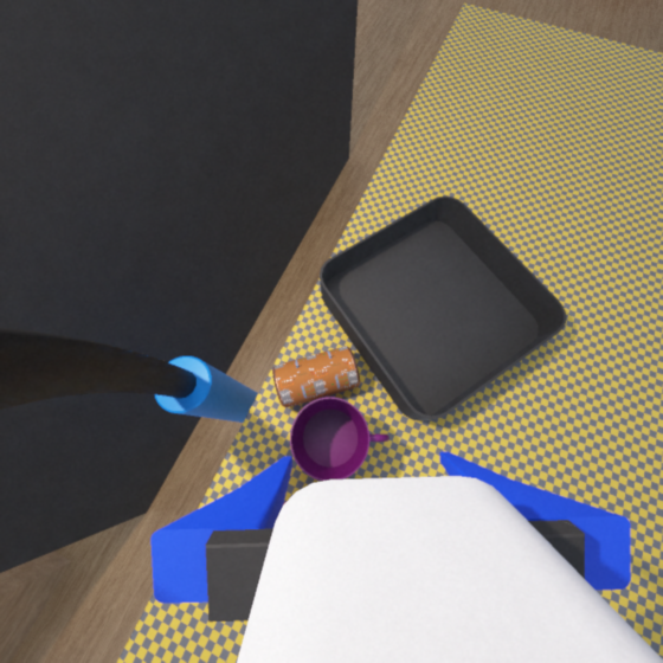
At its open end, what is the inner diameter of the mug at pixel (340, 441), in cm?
9.4
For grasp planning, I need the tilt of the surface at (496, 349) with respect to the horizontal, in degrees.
0
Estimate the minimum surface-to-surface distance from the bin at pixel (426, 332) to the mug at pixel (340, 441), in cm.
4.8
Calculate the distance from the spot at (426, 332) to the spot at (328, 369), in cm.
19.5
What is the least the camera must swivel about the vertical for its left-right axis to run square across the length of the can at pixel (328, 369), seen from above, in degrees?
75
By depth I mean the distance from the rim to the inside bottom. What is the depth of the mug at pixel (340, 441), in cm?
10.4
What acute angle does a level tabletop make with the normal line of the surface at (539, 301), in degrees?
0
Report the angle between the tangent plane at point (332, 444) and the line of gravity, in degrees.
90
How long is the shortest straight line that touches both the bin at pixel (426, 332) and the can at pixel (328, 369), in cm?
1.6
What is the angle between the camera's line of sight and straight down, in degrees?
19
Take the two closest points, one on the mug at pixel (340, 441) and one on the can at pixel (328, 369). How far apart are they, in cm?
1.2
